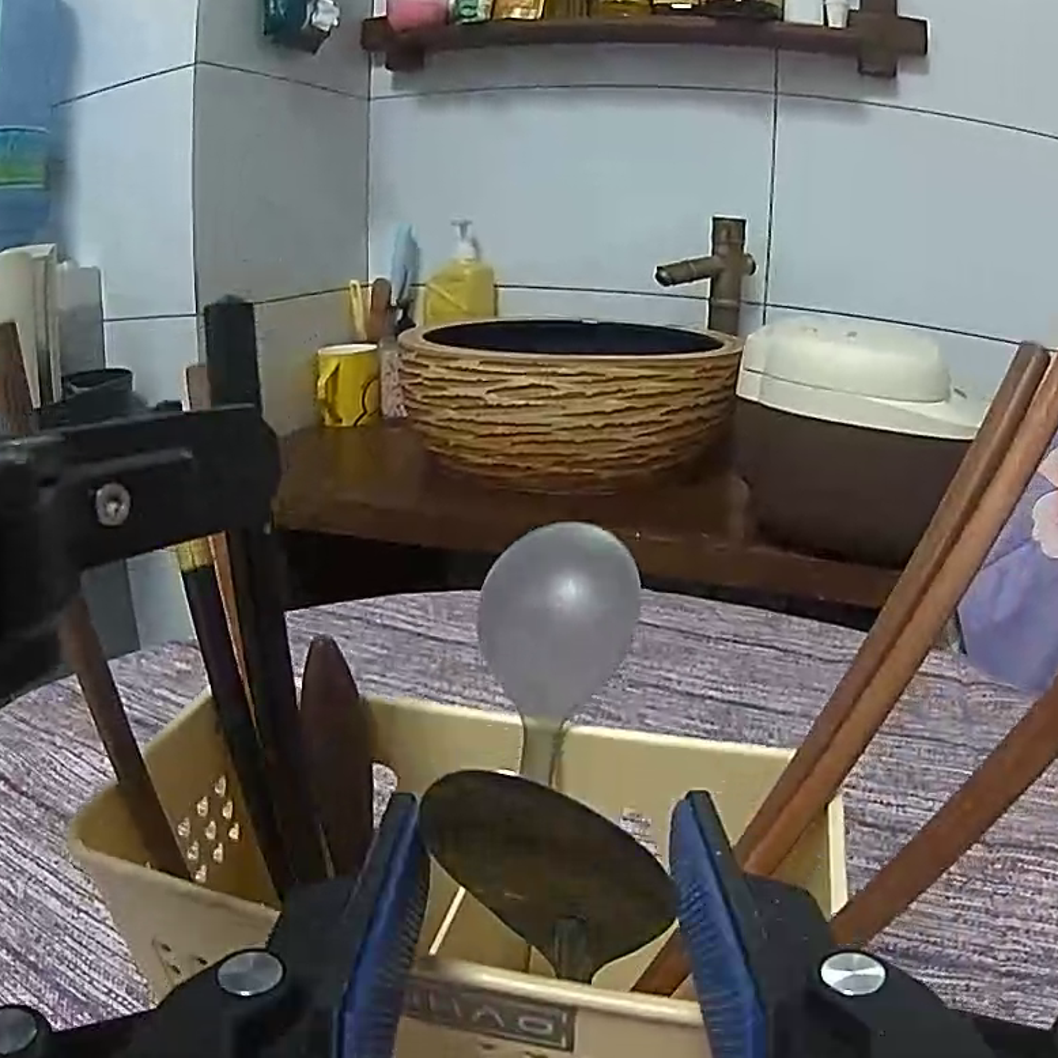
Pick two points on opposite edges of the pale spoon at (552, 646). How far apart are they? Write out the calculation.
Real size ≈ 3.3 cm
Edges: (479, 607), (611, 678)
Apparent size = √((611 − 479)² + (678 − 607)²) = 150 px
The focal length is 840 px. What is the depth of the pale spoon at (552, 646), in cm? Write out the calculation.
Distance from the camera = focal length × real size ÷ apparent size = 840 × 3.3 ÷ 150 = 18.5 cm
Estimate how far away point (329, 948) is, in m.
0.09
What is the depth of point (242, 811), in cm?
19.7
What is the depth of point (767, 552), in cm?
71.2
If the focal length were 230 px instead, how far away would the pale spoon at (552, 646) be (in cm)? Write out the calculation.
Distance from the camera = focal length × real size ÷ apparent size = 230 × 3.3 ÷ 150 = 5.1 cm
